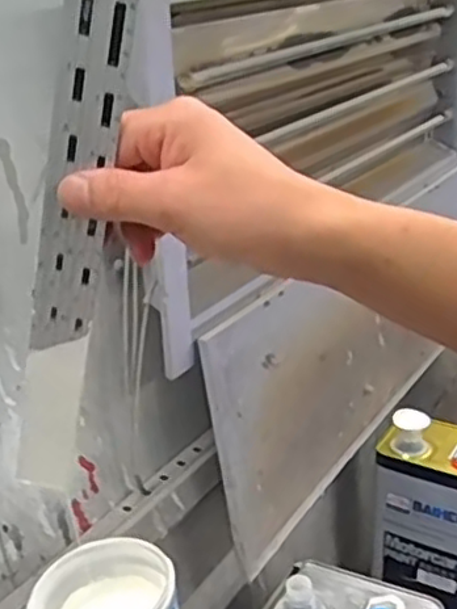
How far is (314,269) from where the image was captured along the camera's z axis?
0.377 m

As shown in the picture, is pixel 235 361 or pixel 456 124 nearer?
pixel 235 361

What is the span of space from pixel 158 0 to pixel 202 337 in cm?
25.7

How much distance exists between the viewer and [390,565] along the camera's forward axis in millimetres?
1016

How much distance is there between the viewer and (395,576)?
1.016 m

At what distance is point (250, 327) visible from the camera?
27.64 inches

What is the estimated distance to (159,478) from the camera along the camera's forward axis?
2.288 ft

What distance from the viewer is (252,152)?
1.233ft

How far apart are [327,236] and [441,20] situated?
31.13 inches

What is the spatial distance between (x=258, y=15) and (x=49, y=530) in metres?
0.490

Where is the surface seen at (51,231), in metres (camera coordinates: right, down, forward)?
(-0.090, -0.037, 0.404)

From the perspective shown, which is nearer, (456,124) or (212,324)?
(212,324)

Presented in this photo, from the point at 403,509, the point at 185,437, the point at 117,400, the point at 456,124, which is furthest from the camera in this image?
the point at 456,124

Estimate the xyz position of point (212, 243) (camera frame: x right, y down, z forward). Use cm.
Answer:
(-0.7, -2.8, 36.8)

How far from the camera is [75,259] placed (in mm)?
409

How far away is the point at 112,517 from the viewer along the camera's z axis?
0.651 m

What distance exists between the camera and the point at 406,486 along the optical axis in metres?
0.949

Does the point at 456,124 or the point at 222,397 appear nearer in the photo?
the point at 222,397

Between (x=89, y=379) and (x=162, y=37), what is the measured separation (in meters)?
0.261

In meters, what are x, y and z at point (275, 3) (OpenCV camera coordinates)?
(0.044, -0.276, 0.729)

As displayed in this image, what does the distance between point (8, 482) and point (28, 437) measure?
0.114 ft

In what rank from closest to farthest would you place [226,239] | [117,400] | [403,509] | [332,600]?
[226,239], [117,400], [332,600], [403,509]
